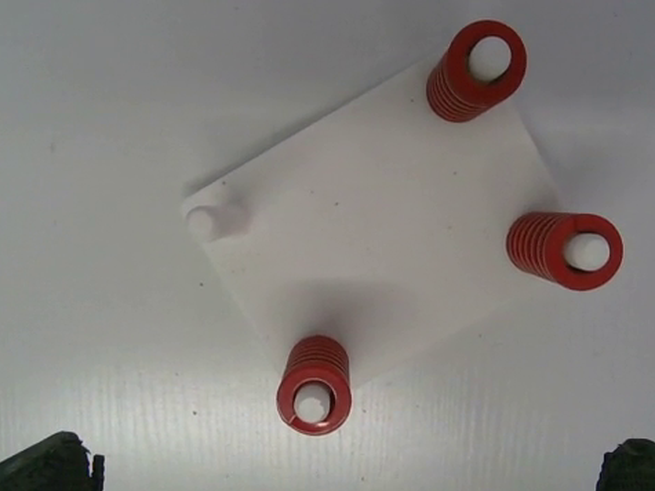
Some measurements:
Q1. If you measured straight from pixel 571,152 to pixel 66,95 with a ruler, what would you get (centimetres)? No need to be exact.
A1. My estimate is 25cm.

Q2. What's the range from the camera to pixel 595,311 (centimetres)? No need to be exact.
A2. Pixel 595,311 sits about 27cm away.

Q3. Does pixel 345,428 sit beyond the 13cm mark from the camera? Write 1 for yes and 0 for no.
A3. 1

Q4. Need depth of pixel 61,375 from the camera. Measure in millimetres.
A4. Around 274mm.

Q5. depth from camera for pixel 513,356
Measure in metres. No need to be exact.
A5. I'd estimate 0.27m.

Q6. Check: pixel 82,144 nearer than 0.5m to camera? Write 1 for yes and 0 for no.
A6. 1

